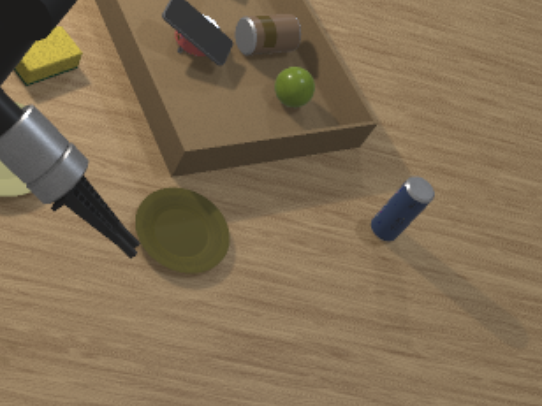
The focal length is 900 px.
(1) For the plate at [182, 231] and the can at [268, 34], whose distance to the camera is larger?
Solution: The can is the more distant one.
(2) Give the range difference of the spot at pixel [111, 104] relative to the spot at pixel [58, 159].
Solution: By about 1.7 ft.
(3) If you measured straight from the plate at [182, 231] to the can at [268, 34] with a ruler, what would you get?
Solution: About 1.5 ft.
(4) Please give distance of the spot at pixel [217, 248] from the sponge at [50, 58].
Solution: Around 1.4 ft, point to point.
